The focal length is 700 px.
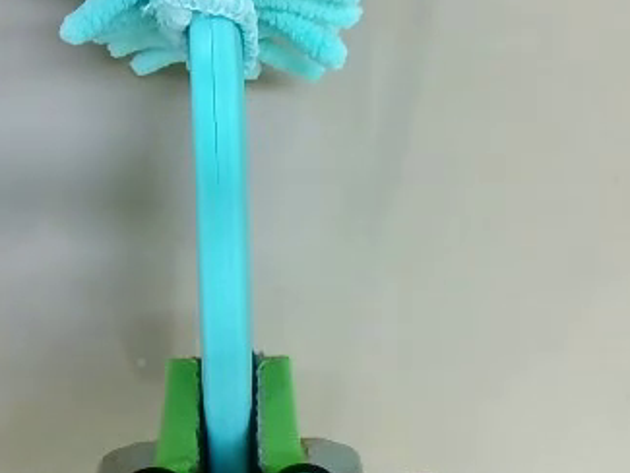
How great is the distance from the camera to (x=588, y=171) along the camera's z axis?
0.263 meters

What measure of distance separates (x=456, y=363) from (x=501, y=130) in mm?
83

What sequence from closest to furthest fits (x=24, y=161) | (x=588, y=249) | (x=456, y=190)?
(x=24, y=161)
(x=456, y=190)
(x=588, y=249)

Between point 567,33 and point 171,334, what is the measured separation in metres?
0.185

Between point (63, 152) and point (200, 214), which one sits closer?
point (200, 214)

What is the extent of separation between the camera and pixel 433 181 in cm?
23.7

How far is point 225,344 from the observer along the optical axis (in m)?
0.125

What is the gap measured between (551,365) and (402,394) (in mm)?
67

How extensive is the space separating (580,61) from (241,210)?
0.621 feet

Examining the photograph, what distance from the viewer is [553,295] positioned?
0.260m

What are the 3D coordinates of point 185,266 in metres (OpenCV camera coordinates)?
(-0.038, 0.009, 0.207)

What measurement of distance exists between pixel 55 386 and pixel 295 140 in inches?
4.13

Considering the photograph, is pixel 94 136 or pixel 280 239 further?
pixel 280 239

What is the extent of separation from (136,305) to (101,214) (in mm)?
29

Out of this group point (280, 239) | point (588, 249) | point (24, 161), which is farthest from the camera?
point (588, 249)

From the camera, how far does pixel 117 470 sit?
11.8 centimetres

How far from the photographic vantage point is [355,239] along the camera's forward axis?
227 mm

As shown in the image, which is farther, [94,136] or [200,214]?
[94,136]

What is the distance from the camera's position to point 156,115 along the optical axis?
20.1 centimetres

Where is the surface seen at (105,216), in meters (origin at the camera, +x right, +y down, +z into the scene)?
(-0.060, -0.006, 0.197)

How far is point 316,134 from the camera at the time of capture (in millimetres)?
220

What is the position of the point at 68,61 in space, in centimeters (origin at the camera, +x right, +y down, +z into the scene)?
(-7.0, -5.1, 19.0)

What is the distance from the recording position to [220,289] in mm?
125
